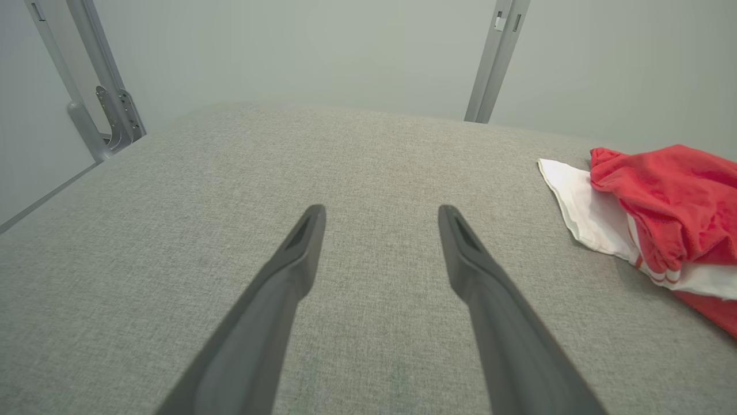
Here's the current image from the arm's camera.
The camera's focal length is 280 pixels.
Looking at this photo, is point x=405, y=74 farther from the camera than point x=158, y=360? Yes or no?
Answer:
Yes
Is point x=665, y=261 located more distant from the camera compared to point x=308, y=268? Yes or no?
Answer:
Yes
Along the viewing direction, how far away is point x=429, y=255 (centimetres)? Tell me briefly.
Answer:
Close to 21.1 cm.
Could you tell me how far apart point x=405, y=74 and point x=308, y=268 really are (centimetres)? Answer in a sentence.
Answer:
That's roughly 70.6 cm.
